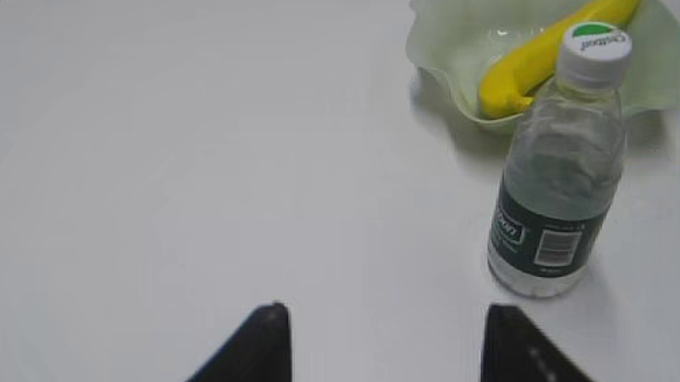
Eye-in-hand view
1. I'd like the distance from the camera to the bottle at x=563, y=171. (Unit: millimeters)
334 millimeters
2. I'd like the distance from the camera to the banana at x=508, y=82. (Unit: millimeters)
477 millimeters
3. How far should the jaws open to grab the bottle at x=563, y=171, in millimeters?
55 millimeters
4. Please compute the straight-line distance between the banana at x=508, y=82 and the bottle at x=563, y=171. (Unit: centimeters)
15.7 centimeters
